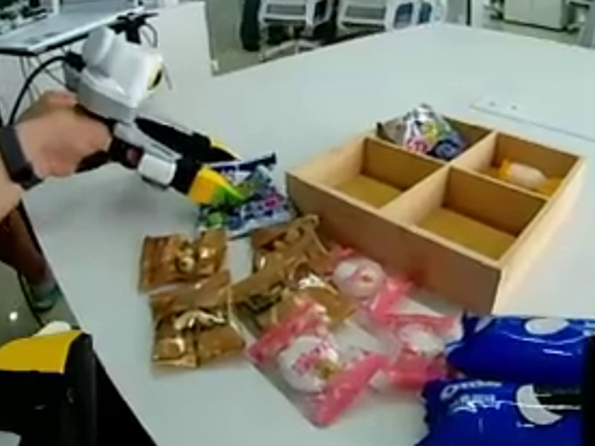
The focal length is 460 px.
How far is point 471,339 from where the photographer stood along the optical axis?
23.8 cm

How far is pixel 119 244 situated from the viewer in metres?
0.39

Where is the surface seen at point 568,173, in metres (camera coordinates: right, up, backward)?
(0.258, 0.038, -0.379)

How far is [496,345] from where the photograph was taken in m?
0.23

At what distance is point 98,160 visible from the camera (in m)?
0.41

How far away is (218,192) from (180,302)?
0.12 m

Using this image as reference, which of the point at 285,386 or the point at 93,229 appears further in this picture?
the point at 93,229

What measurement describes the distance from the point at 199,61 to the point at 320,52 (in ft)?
4.63

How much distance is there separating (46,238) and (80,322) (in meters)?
0.14

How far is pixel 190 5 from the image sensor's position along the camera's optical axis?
197.3 centimetres

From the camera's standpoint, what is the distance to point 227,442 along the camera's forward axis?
0.23 m

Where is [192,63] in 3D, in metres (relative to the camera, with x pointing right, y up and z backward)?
(-0.539, 0.782, -2.139)

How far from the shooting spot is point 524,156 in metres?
0.41

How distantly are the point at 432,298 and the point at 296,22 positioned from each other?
3332 mm

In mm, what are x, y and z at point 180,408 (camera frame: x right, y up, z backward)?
(-71, -114, -252)

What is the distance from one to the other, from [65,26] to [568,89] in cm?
92.2

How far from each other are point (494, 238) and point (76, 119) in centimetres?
38.5

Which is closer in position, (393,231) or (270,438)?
(270,438)

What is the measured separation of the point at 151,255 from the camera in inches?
14.40

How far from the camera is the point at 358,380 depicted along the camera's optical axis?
24.4 cm

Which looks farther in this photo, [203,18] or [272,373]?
[203,18]

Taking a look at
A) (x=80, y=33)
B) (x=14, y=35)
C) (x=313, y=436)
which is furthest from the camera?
(x=14, y=35)

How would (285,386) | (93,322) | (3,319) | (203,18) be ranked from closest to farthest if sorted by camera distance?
(285,386)
(93,322)
(3,319)
(203,18)
